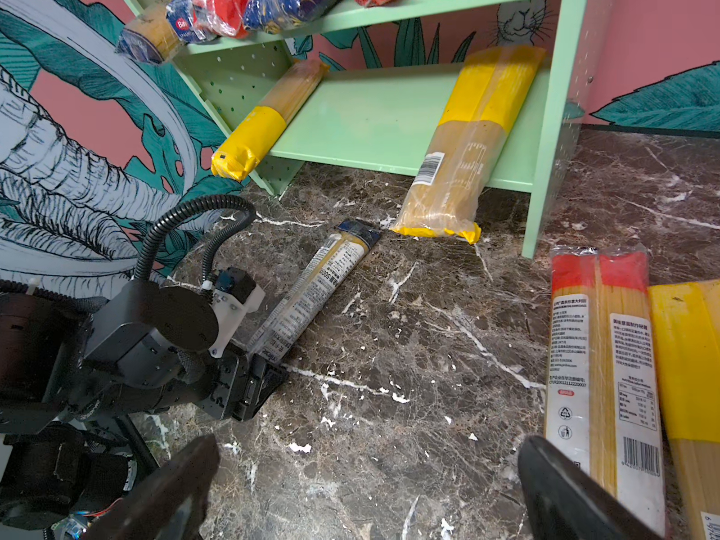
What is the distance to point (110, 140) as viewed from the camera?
0.561 meters

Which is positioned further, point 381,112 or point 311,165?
point 311,165

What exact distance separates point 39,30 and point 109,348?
54.5 centimetres

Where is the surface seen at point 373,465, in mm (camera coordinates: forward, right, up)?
(326, 15, -201)

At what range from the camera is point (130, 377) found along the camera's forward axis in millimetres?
223

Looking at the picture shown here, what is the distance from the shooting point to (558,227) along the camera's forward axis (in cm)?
39.1

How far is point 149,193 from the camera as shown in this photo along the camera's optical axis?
0.629 meters

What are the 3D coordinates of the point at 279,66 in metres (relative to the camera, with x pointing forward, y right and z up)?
(0.582, -0.150, 0.356)

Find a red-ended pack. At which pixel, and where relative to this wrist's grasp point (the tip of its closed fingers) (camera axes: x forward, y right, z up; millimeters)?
[602,374], offset (173, 218, -35)

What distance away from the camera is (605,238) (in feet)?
1.188

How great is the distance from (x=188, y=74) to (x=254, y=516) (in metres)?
0.562

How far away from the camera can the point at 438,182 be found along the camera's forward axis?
0.281 m

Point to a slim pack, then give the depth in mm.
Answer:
[312,295], 433 mm

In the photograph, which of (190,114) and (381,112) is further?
(190,114)

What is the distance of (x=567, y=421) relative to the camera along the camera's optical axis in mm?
266

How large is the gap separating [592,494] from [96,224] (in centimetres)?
75.9

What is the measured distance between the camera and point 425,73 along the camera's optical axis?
442 millimetres

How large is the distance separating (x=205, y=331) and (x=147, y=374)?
1.82 inches

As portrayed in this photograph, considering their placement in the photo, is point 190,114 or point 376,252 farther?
point 190,114
